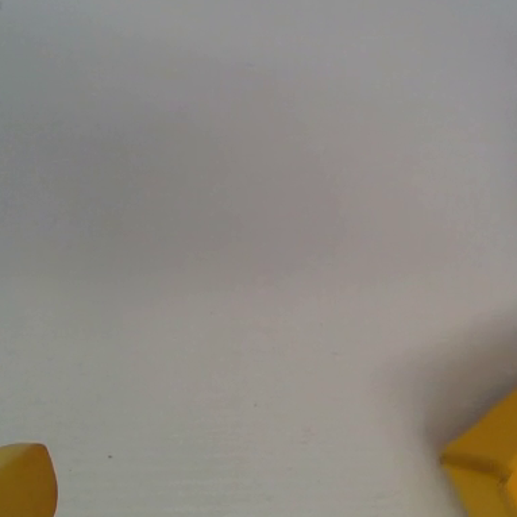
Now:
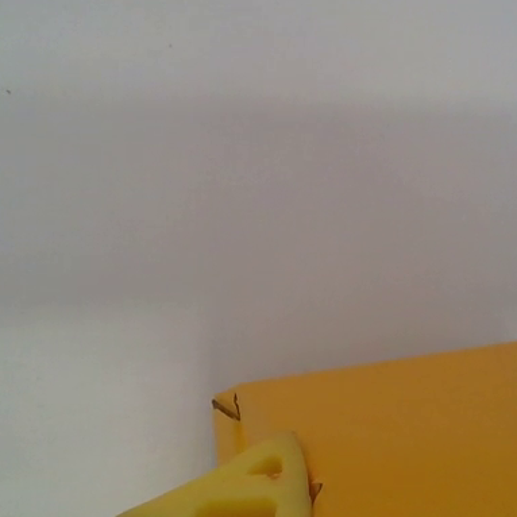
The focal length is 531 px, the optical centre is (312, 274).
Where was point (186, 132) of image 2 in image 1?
[408, 29]
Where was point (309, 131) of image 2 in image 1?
[498, 59]
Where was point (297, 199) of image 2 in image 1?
[483, 111]
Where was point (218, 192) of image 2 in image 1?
[426, 85]
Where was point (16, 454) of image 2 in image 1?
[255, 243]
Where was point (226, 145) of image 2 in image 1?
[436, 49]
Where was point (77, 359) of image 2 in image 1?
[308, 183]
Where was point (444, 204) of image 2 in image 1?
out of view
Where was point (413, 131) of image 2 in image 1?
out of view
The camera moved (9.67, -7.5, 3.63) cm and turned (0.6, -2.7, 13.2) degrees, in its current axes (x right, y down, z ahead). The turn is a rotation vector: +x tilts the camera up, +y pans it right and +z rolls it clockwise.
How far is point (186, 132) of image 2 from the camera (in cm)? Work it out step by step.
Same point in image 1: (408, 29)
Lens distortion: small
Corrected for the turn = (408, 29) rotated by (-0.6, 2.7, -13.2) degrees = (375, 16)
Shift in x = 375 - 186 = 189 px
Pixels from centre = 375 - 312 = 63 px
Depth = (focal length · move right - pixels from centre · move ahead) / shift = (531 · 9.67 - 63 · 3.63) / 189 = (5134.77 - 228.69) / 189 = 4906.08 / 189 = 26.0 cm
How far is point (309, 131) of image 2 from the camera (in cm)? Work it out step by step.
Same point in image 1: (498, 59)
Lens distortion: small
Corrected for the turn = (498, 59) rotated by (-0.6, 2.7, -13.2) degrees = (471, 22)
Shift in x = 471 - 309 = 162 px
Pixels from centre = 471 - 312 = 159 px
Depth = (focal length · move right - pixels from centre · move ahead) / shift = (531 · 9.67 - 159 · 3.63) / 162 = (5134.77 - 577.17) / 162 = 4557.6 / 162 = 28.1 cm
